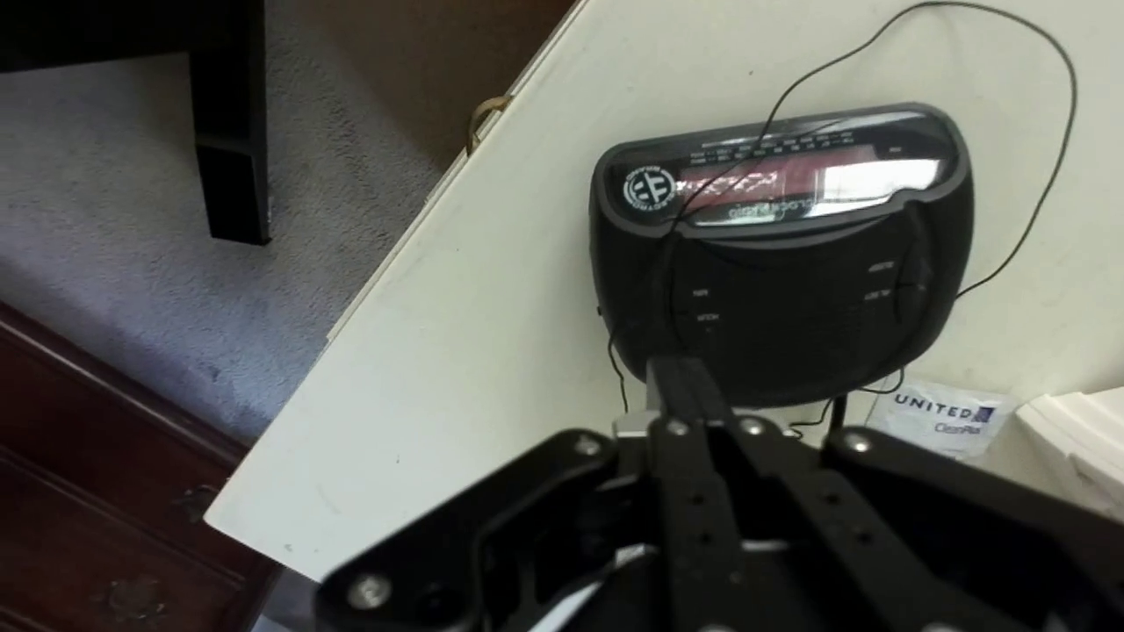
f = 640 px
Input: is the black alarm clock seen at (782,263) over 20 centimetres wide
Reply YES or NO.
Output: NO
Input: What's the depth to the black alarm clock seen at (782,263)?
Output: 8.8 inches
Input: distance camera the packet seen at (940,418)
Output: 12.3 inches
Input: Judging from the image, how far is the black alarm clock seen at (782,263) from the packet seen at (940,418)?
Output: 6.0 inches
